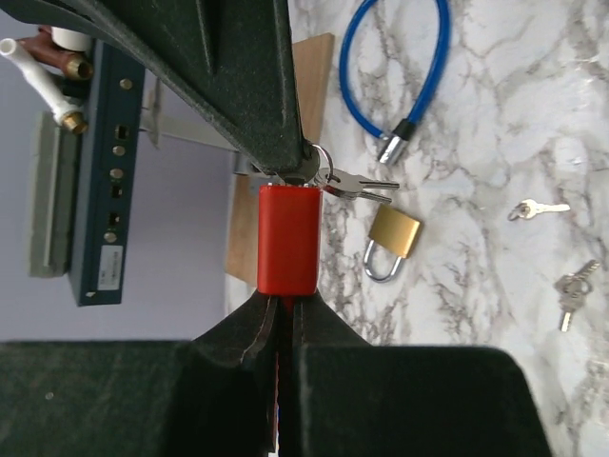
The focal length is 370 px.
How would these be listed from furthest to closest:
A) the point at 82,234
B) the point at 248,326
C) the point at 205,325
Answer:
the point at 205,325, the point at 82,234, the point at 248,326

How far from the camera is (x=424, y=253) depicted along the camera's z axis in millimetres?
459

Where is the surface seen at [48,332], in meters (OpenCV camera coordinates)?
(-0.416, 0.160, 0.591)

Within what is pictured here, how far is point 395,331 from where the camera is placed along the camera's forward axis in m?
0.486

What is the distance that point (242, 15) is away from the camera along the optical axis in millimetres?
106

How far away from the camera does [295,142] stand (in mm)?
110

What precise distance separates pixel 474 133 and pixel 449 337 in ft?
0.771

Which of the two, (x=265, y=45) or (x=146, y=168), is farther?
(x=146, y=168)

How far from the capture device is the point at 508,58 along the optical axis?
39.5cm

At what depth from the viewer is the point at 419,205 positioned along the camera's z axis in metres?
0.467

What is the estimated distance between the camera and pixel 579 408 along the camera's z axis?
1.104 ft

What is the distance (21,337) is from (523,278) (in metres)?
0.698

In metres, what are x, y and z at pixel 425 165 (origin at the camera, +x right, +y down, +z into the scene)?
(0.148, -0.084, 0.463)

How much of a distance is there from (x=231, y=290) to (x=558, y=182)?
61.3 cm

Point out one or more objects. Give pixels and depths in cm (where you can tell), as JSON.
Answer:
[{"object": "loose key", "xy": [538, 208], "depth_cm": 36.8}, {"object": "blue cable lock", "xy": [346, 69]}, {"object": "brass padlock", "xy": [393, 238], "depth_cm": 47.6}, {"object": "red padlock", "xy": [288, 238], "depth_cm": 10.2}]

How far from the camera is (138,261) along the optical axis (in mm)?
690

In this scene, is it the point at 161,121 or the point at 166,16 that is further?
the point at 161,121

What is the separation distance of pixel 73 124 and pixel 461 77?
17.24 inches
